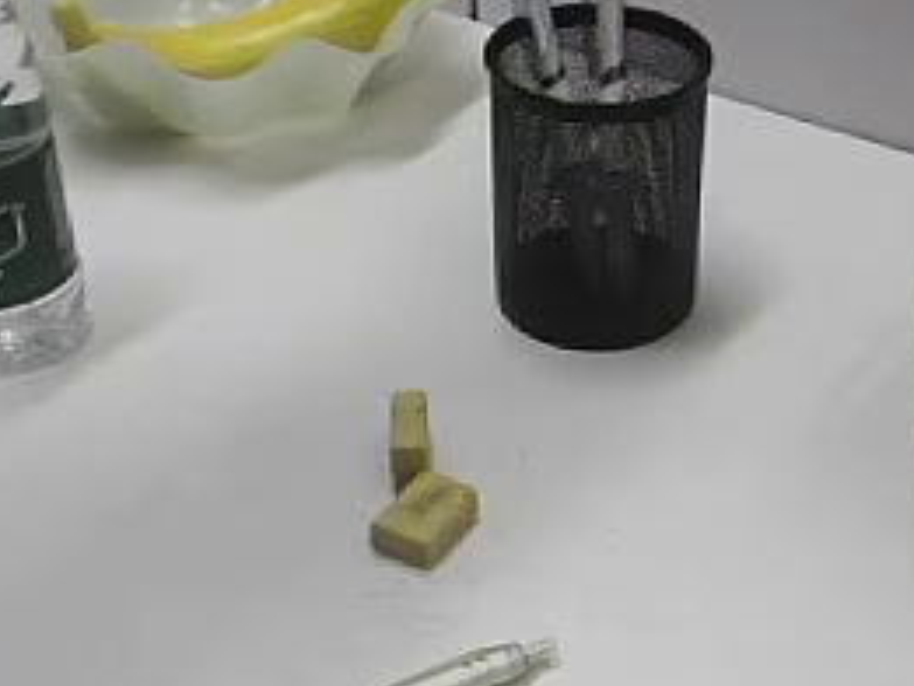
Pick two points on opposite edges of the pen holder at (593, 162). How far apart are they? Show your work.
Physical size ≈ 7.2 cm
Edges: (495, 176), (698, 176)
Apparent size = 698 - 495 = 203 px
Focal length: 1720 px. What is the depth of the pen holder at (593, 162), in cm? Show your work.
Depth = focal length * physical size / apparent size = 1720 * 7.2 / 203 = 61.0 cm
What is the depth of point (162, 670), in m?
0.502
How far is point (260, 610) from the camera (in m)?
0.524
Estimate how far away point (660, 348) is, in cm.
64.2
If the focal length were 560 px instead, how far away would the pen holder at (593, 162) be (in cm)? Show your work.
Depth = focal length * physical size / apparent size = 560 * 7.2 / 203 = 19.9 cm
